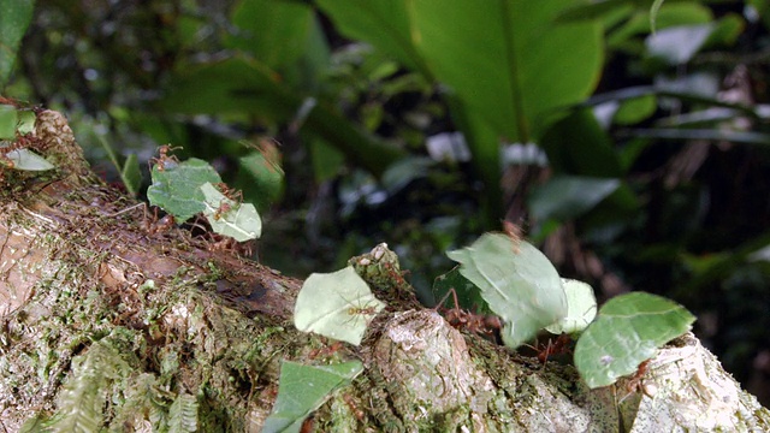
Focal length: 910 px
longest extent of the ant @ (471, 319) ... 0.010 m
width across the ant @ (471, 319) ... 0.003 m
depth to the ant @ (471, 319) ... 0.146 m
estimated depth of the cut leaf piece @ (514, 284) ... 0.134 m
